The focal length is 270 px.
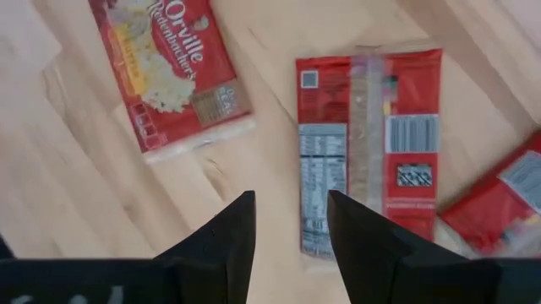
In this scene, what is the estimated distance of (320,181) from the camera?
0.22 meters

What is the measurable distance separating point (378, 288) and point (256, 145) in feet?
0.58

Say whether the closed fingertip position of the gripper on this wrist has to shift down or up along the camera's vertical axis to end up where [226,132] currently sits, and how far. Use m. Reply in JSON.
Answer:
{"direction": "up", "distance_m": 0.038}

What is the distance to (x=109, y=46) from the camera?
240 millimetres

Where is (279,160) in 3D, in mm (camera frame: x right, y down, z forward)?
(10, 5, 233)

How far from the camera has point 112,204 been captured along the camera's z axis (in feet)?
0.88

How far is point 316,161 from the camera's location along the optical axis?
21.8 centimetres

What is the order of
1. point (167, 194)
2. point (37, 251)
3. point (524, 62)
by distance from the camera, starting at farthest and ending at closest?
point (37, 251), point (167, 194), point (524, 62)

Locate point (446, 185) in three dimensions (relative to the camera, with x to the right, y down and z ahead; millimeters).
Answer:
(138, 24, 210)

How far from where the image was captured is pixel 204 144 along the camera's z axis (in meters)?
0.24

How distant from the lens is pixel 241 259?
74 mm

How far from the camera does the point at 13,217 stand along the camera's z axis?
29.3 centimetres

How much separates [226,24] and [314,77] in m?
0.09

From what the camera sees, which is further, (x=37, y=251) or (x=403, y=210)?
(x=37, y=251)

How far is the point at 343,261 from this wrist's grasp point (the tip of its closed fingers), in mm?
30

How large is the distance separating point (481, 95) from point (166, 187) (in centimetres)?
26.7

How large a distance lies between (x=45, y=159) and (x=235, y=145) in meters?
0.20

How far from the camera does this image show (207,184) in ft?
0.81

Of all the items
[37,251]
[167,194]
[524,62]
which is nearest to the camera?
[524,62]

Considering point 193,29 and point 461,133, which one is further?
point 193,29

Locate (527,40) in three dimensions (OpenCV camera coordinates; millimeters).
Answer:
(183, -80, 191)

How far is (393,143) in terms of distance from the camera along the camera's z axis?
0.20m

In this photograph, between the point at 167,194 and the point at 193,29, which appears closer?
the point at 193,29

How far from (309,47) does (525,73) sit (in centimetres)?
15.4

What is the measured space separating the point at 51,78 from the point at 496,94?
38.8cm

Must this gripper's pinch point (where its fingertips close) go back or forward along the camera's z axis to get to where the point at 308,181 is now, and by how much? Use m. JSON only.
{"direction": "forward", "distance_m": 0.112}

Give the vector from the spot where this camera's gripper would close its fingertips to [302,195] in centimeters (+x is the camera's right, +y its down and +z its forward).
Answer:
(1.7, 1.6, 11.6)
